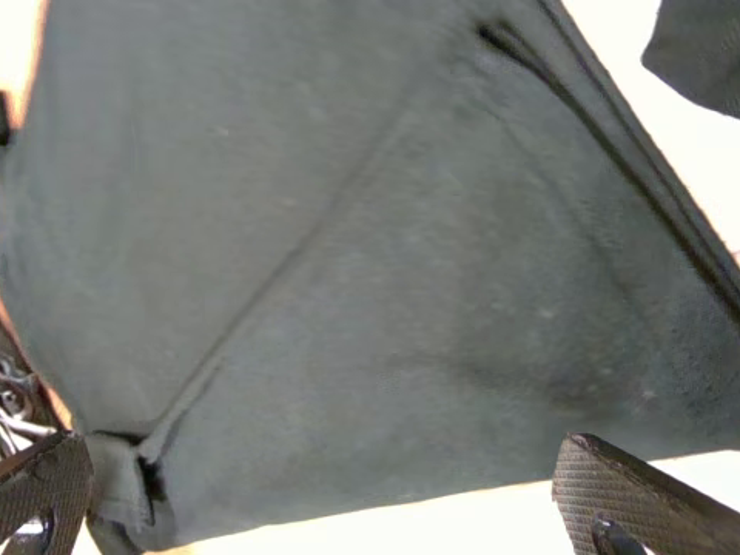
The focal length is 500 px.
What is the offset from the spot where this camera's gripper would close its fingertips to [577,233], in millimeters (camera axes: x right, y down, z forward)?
(70, -47, 58)

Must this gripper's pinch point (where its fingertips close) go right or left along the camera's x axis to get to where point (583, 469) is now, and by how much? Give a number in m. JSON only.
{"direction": "right", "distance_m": 0.046}

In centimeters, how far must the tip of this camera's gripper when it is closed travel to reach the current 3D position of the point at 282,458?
21.3

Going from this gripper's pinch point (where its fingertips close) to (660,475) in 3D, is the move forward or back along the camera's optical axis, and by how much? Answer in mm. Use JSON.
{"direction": "back", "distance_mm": 17}

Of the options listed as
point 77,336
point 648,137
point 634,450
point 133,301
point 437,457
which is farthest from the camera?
point 77,336

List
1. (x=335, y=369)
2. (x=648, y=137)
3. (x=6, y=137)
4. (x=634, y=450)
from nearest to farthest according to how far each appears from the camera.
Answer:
(x=648, y=137) < (x=634, y=450) < (x=335, y=369) < (x=6, y=137)

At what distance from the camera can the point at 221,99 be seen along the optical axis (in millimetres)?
229

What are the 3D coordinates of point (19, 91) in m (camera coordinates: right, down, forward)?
(-0.284, -0.151, 0.376)

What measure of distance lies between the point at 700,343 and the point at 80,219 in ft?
1.295

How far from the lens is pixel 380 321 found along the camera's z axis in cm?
21.0

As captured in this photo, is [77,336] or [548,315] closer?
[548,315]

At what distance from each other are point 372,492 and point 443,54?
0.653 feet

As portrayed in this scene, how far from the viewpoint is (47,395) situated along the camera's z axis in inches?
24.04

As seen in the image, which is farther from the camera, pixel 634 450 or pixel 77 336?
pixel 77 336

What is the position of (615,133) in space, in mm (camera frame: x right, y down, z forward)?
(65, -38, 138)

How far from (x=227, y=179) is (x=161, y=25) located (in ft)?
0.277

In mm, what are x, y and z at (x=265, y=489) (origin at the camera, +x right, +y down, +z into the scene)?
(-67, 135, 313)

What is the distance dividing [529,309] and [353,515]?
6.35 inches

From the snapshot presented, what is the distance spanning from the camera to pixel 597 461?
0.086m

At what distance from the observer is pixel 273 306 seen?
25.2 centimetres

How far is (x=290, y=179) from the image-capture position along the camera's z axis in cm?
21.7

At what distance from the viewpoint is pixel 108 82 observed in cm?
28.7

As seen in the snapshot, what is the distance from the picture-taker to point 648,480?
0.076 meters

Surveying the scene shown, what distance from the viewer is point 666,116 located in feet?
0.429

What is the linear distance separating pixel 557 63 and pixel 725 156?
0.047 metres

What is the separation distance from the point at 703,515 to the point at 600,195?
9.8 cm

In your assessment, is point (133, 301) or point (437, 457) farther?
point (133, 301)
